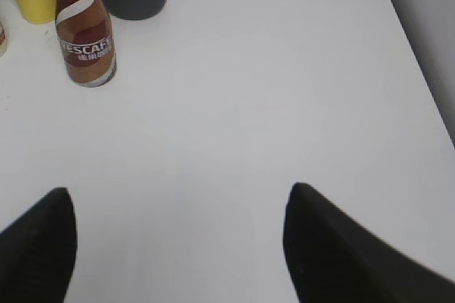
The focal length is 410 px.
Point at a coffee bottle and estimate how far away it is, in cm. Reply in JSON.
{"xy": [82, 20], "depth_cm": 39.6}
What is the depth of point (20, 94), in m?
0.450
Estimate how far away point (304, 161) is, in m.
0.411
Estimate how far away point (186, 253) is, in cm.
35.1
